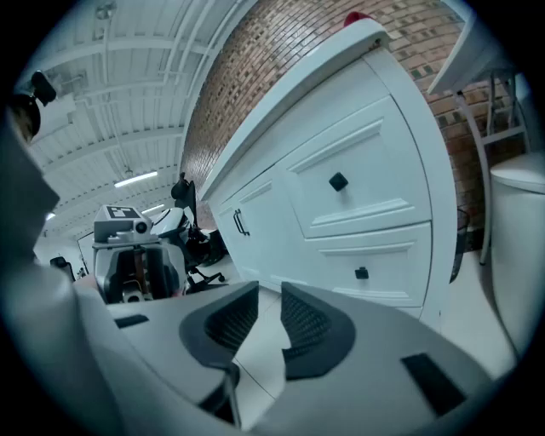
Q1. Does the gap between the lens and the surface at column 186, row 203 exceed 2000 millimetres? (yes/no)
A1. No

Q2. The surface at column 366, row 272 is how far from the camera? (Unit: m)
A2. Depth: 0.249 metres.

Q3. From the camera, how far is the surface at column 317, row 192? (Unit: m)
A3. Close to 0.279 metres.

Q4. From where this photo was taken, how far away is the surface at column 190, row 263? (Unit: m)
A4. I'd estimate 0.728 metres.

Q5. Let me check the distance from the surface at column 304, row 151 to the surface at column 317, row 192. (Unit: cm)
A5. About 9.4 centimetres, straight-line.

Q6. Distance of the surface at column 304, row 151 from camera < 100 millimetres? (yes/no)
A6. No

